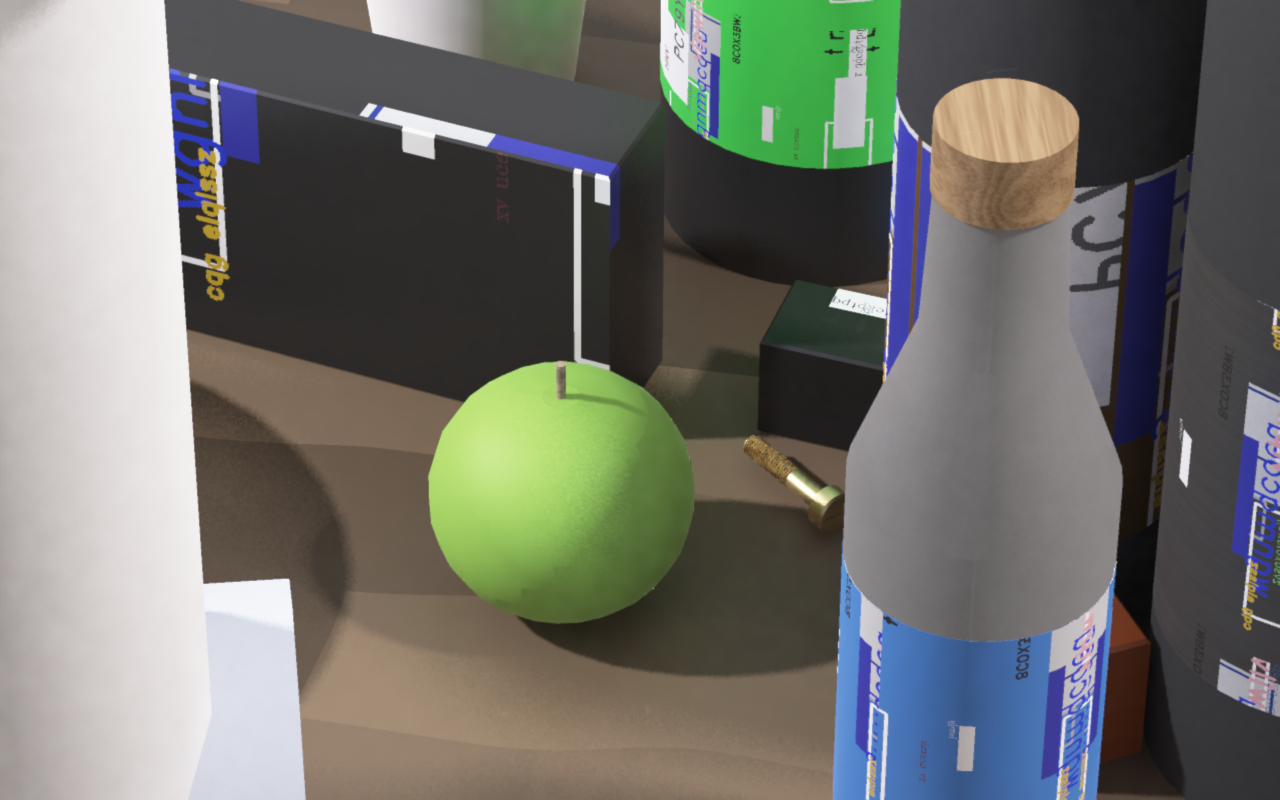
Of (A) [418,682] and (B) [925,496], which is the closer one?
(B) [925,496]

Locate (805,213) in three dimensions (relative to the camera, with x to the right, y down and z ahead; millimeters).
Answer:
(45, -50, 1348)

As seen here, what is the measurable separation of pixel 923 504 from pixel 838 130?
28.6 cm

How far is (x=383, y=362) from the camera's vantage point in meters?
1.32

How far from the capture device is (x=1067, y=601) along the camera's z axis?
3.524ft

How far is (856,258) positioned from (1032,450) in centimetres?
31.0

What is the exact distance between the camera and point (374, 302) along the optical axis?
1.31 metres

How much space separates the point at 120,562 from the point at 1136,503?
1.285 ft

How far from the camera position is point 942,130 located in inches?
40.24

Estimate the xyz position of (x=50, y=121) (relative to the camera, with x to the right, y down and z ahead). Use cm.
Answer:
(-9.3, -4.4, 78.6)

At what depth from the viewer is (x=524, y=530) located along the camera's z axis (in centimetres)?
121.4

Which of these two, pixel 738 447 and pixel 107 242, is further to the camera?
pixel 738 447

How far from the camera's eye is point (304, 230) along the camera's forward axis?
1.31 m

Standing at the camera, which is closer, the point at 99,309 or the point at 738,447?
the point at 99,309

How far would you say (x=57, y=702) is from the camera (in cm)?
90.1

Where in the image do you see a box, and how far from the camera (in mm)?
(410,203), 1288 mm

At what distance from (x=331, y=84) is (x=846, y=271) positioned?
160 millimetres

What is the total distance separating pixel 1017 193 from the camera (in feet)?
3.34
